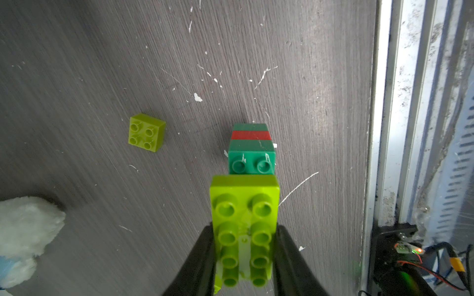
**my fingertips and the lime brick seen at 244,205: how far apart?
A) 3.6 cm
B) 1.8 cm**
A

